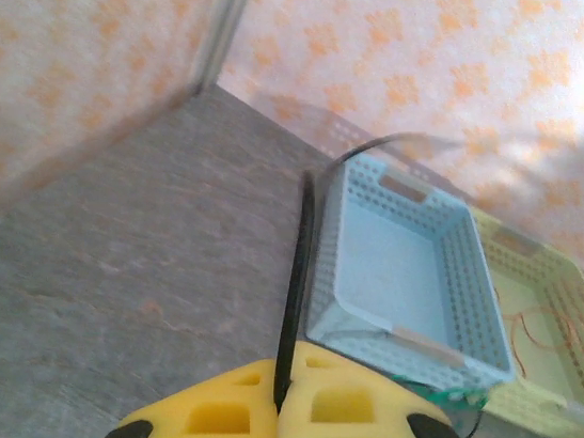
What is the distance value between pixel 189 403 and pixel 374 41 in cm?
62.8

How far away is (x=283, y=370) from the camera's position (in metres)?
0.079

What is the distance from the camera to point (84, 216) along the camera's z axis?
1.410 ft

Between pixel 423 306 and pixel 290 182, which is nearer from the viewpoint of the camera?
pixel 423 306

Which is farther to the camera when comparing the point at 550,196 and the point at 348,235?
the point at 550,196

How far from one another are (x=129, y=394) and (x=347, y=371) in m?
0.317

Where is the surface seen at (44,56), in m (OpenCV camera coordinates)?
(-0.225, -0.148, 0.368)

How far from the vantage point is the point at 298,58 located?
0.660 meters

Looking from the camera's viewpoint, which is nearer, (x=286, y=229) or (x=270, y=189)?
(x=286, y=229)

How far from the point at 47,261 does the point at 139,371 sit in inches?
5.33

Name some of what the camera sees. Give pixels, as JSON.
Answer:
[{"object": "black cable", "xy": [300, 266]}]

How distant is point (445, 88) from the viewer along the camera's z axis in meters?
0.613

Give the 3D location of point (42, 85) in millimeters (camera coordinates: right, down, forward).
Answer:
(-239, -127, 387)

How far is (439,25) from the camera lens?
0.572 meters

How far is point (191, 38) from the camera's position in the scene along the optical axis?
2.010 ft

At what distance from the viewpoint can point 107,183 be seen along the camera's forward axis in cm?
47.3

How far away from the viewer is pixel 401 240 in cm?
64.7

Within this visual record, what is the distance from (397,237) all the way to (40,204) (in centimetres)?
47.9
